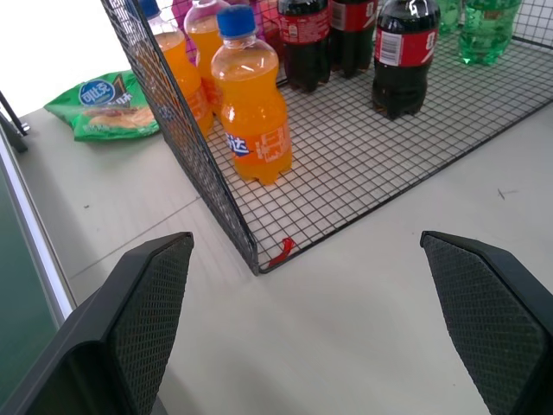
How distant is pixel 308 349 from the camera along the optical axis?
0.229 metres

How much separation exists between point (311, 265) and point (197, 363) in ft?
0.362

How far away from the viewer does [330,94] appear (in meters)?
0.447

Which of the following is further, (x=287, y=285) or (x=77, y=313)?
(x=287, y=285)

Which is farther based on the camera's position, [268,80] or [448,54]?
[448,54]

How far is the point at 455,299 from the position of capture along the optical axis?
87mm

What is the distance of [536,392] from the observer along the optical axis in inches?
2.42

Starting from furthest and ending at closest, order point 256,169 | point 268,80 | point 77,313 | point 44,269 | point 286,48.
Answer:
point 286,48 > point 256,169 > point 268,80 > point 44,269 > point 77,313

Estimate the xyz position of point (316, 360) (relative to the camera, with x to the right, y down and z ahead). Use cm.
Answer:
(2.6, 9.9, 22.3)

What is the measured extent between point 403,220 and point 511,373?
23.4cm

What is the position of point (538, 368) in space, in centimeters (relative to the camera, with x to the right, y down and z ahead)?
(4.7, 2.9, 6.1)

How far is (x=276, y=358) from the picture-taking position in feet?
0.748

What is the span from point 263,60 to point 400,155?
0.169 metres

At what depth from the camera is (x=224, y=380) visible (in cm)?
22.3

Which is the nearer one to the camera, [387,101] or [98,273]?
[98,273]

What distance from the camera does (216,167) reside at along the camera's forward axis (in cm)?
20.8

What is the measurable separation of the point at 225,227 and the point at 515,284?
0.254 m

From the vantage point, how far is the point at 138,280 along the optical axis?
2.77 inches

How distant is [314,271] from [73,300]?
0.168 m

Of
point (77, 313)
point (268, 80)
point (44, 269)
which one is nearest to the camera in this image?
point (77, 313)

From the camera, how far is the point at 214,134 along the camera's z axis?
0.426 m

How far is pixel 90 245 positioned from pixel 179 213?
9.1 cm

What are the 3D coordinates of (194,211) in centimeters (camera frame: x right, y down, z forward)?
(-8.2, 0.2, 34.1)
